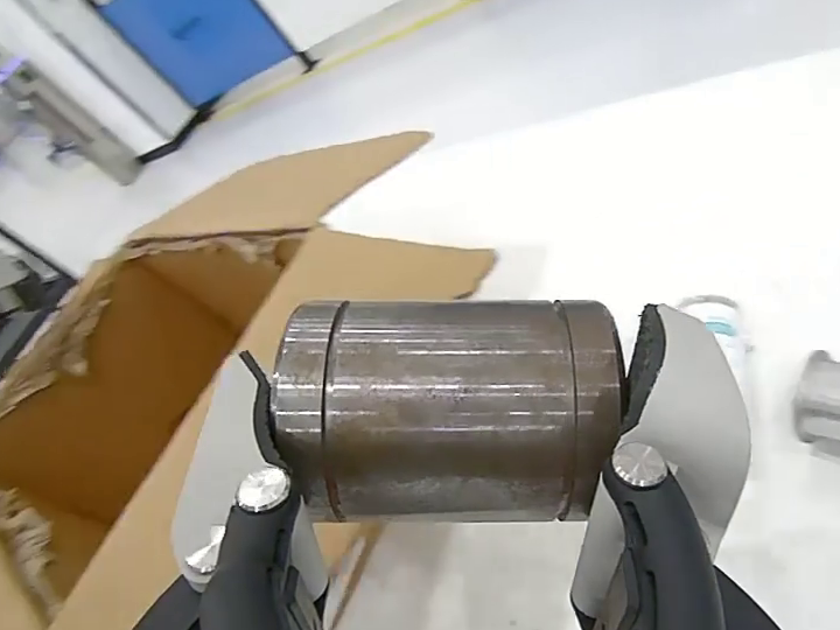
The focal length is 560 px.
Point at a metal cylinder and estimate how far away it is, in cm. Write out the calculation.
Pixel: (468, 412)
Opposite edges: (448, 302), (448, 517)
Span in pixels = 517 - 302 = 215 px
True span: about 4.4 cm
Depth = focal length * true span / span in pixels = 560 * 4.4 / 215 = 11.5 cm
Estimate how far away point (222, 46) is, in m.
3.884
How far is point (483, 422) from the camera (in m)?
0.106
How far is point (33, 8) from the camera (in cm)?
371.6
